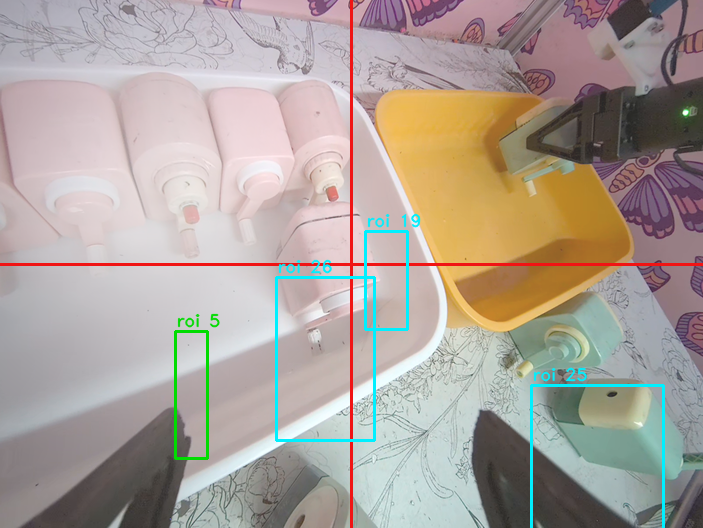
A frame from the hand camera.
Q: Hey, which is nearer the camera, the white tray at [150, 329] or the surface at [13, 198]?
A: The surface at [13, 198] is nearer.
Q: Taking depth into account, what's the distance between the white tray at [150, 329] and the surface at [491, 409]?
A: Looks like 32.7 cm.
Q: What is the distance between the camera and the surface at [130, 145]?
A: About 17.1 cm.
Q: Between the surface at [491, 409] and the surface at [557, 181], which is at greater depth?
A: The surface at [557, 181], it's more distant.
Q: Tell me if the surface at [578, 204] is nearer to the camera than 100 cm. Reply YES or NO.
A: YES
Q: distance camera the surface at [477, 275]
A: Approximately 37.0 cm.
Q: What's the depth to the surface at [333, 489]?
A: Maybe 17.1 cm.
